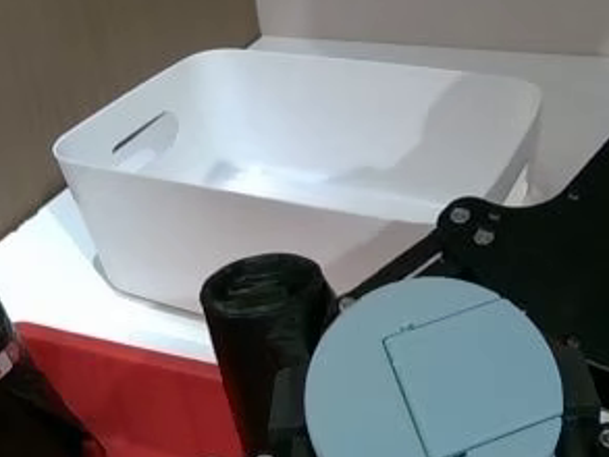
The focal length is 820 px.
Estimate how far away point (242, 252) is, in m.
0.507
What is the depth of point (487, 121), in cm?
63.4
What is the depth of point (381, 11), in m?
0.962
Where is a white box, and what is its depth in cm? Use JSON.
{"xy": [244, 152], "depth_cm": 70.9}
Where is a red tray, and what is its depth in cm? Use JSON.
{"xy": [156, 408], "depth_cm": 43.2}
